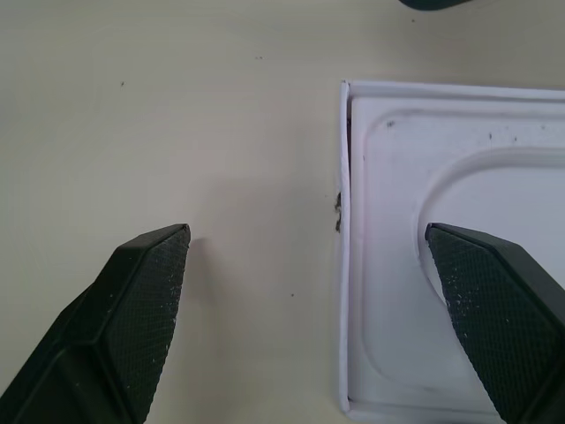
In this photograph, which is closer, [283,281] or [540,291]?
[540,291]

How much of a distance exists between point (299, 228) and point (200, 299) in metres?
0.039

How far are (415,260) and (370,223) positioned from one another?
0.018 metres

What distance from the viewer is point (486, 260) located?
7.3 cm

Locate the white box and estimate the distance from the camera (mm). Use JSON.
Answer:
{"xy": [343, 291], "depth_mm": 104}

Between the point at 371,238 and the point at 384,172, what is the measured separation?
23 millimetres

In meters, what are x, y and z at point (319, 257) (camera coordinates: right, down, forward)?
(0.013, 0.015, 0.113)

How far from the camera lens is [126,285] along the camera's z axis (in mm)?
64

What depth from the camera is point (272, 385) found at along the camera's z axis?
0.328 feet

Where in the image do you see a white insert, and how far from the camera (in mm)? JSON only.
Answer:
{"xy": [397, 266], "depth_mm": 107}

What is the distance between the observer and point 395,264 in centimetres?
10.7

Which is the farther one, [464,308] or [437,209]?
[437,209]

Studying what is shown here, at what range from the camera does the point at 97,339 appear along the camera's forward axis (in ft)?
0.183

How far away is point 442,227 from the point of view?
0.092m

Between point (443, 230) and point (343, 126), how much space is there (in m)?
0.046

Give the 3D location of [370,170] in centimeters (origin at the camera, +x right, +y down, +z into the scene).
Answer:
(3.0, -1.4, 11.3)

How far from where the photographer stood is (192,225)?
0.119 metres

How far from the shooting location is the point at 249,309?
109 millimetres

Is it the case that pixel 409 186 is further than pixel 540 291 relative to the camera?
Yes
